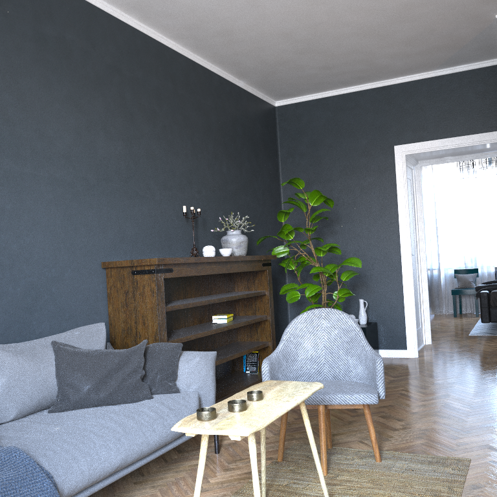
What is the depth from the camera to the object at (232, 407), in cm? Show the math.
Opposite edges: (197, 418), (263, 395)
True size parallel to the image plane ≈ 26.6 cm
Apparent size = √((263 - 197)² + (418 - 395)²) = 70 px
Focal length ≈ 570 px
Distance = focal length × true size / apparent size = 570 × 26.6 / 70 = 216.6 cm
